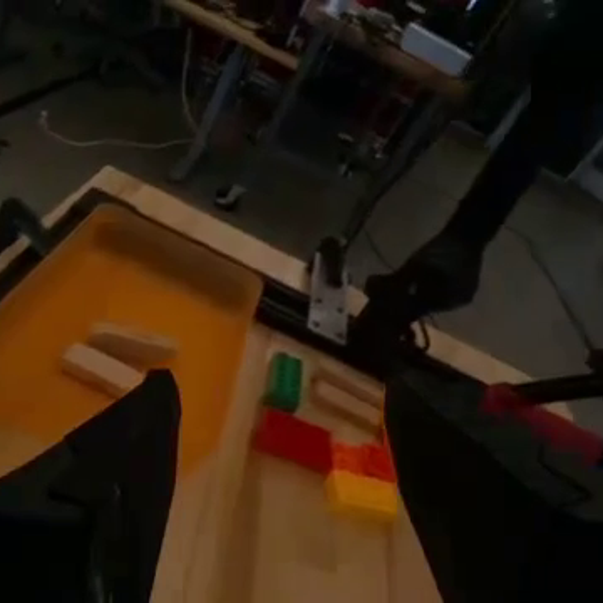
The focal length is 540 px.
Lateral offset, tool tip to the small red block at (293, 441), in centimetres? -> right: 3.7 centimetres
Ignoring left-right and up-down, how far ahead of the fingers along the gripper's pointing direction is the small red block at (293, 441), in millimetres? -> 316 millimetres
